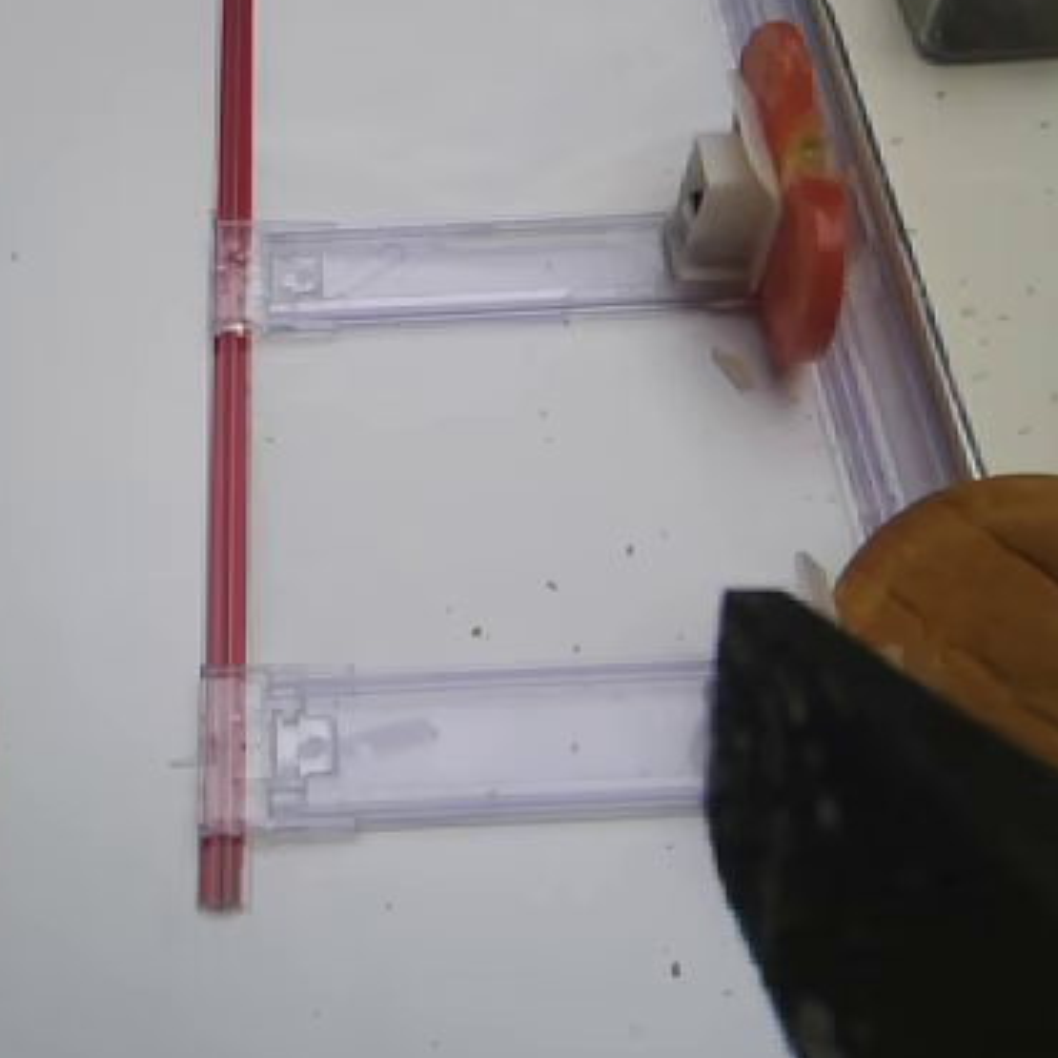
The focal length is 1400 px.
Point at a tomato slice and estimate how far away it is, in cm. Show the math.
Pixel: (804, 270)
Endpoints: (799, 362), (805, 179)
Apparent size = sqrt((805 - 799)^2 + (362 - 179)^2) = 183 px
Physical size: about 4.6 cm
Distance from the camera = focal length * physical size / apparent size = 1400 * 4.6 / 183 = 35.2 cm
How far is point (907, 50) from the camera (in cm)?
44.7
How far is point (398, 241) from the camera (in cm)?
41.6
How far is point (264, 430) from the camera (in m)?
0.383
